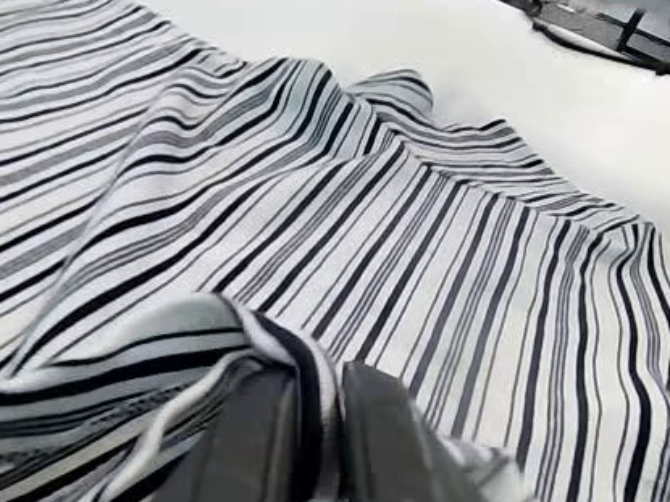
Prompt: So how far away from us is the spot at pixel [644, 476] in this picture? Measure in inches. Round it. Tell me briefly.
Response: The camera is 6 inches from the spot at pixel [644, 476].

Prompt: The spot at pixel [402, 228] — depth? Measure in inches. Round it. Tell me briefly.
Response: Around 9 inches.

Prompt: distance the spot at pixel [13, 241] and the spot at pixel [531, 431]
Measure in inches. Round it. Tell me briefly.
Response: Approximately 7 inches.

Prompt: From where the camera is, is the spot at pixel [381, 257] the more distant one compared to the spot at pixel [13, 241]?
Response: Yes.

